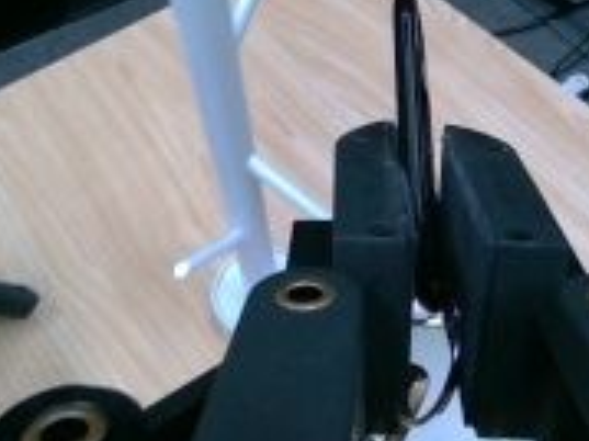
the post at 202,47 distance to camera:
25 centimeters.
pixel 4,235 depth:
47 centimeters.
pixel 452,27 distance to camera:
54 centimeters.
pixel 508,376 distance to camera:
8 centimeters.
